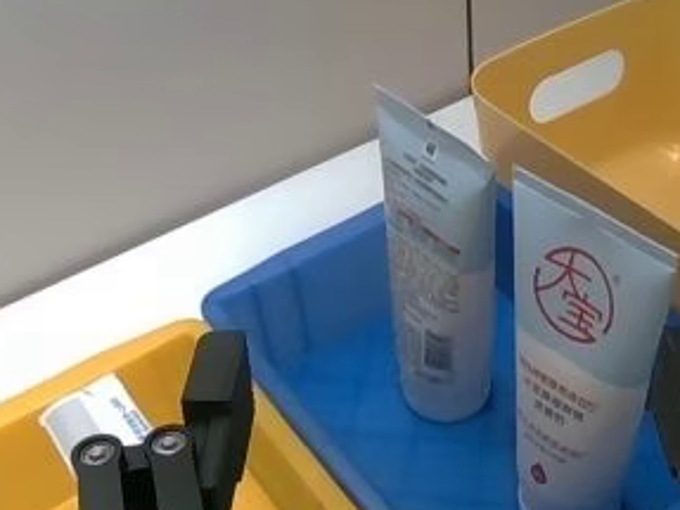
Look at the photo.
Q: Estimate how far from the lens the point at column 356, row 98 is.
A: 70.5cm, roughly.
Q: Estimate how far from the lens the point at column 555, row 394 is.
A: 37.3cm, roughly.
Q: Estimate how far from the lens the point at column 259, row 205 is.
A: 65.9cm, roughly.
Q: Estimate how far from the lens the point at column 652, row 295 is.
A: 32.1cm, roughly.
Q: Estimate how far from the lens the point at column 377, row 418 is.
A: 49.9cm, roughly.
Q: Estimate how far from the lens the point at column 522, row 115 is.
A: 58.5cm, roughly.
